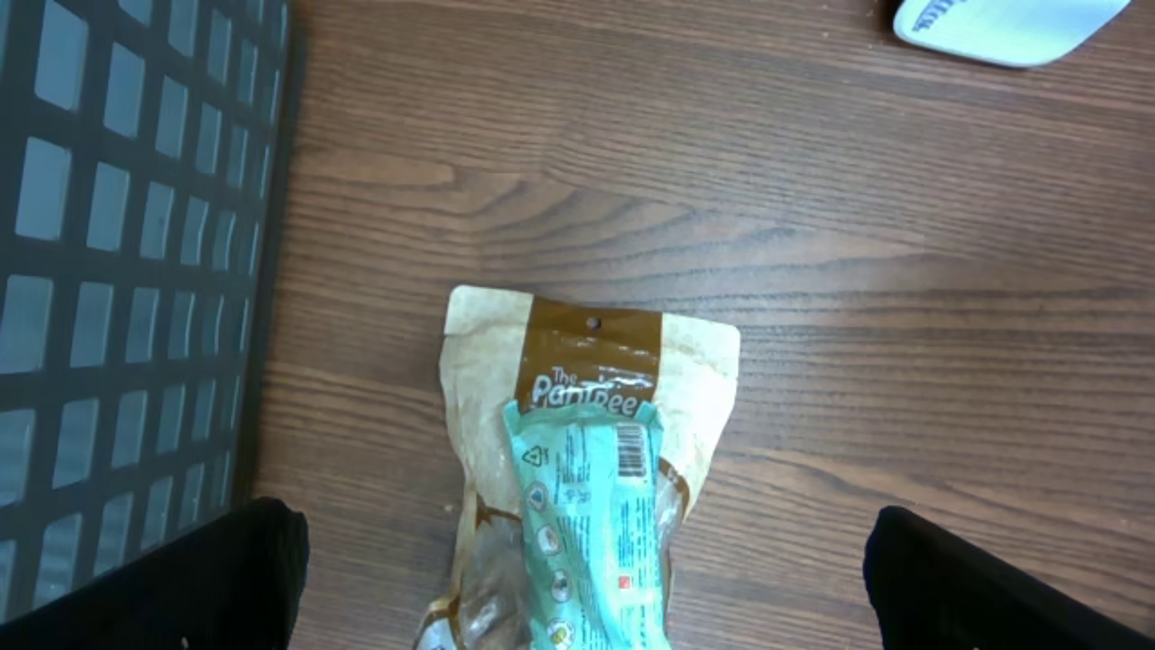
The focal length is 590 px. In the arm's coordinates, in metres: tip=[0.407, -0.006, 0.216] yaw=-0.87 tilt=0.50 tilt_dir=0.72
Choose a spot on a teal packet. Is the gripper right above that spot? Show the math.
Teal packet: pixel (583, 448)
Where the gripper would land: (579, 413)
Gap right in the picture ≈ 0.002 m
Gap up in the picture ≈ -0.015 m
Picture right, in the arm's axes = (cos(yaw), sin(yaw)) = (cos(-0.87), sin(-0.87)) = (0.645, -0.764)
Picture up, in the arm's axes = (-sin(yaw), cos(yaw)) = (0.764, 0.645)
Move = gap right × picture right + gap up × picture up = 0.002 × (0.645, -0.764) + (-0.015) × (0.764, 0.645) = (-0.010, -0.011) m
Target = tip + move = (0.407, -0.006) + (-0.010, -0.011) = (0.397, -0.017) m
Distance to move = √((-0.010)² + (-0.011)²) = 0.015 m
Lined up (within 0.02 m)? 0.015 < 0.02, so yes
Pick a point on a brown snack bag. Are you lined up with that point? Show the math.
Brown snack bag: pixel (544, 352)
Where the gripper would land: (579, 413)
Gap right in the picture ≈ -0.018 m
Gap up in the picture ≈ 0.028 m
Picture right, in the arm's axes = (cos(yaw), sin(yaw)) = (cos(-0.87), sin(-0.87)) = (0.645, -0.764)
Picture up, in the arm's axes = (-sin(yaw), cos(yaw)) = (0.764, 0.645)
Move = gap right × picture right + gap up × picture up = -0.018 × (0.645, -0.764) + 0.028 × (0.764, 0.645) = (0.010, 0.032) m
Target = tip + move = (0.407, -0.006) + (0.010, 0.032) = (0.417, 0.026) m
Distance to move = √(0.010² + 0.032²) = 0.034 m
Lined up (within 0.02 m)? 0.034 ≥ 0.02, so no
